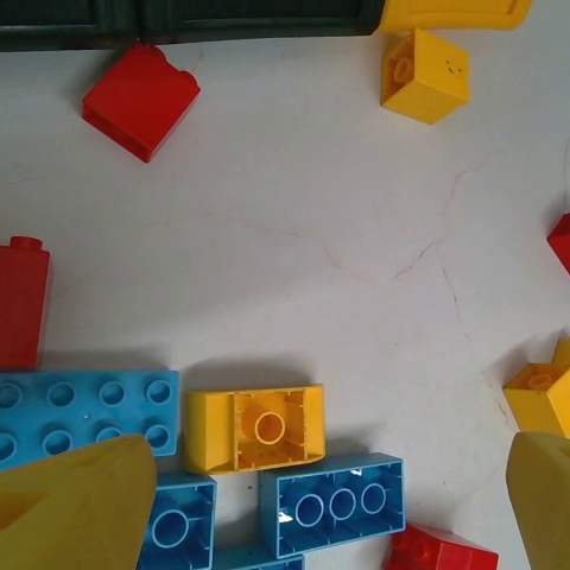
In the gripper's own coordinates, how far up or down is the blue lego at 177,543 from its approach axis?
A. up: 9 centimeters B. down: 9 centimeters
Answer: B
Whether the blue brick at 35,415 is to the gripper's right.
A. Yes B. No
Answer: B
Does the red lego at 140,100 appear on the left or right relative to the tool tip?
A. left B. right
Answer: A
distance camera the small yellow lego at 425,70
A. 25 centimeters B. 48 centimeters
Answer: A
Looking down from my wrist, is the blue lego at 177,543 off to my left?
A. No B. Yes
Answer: B
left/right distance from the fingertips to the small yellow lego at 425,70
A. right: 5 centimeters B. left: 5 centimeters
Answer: A
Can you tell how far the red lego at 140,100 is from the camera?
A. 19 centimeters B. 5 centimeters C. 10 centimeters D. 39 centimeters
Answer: A
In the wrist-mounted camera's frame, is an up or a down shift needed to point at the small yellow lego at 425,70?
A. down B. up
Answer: B
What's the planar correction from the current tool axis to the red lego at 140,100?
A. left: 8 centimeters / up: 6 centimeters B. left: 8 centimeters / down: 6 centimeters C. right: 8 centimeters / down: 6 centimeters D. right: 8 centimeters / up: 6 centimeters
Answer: A
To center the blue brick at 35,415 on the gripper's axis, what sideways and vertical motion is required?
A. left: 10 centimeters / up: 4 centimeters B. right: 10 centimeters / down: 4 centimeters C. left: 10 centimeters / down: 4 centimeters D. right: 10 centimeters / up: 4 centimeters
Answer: C
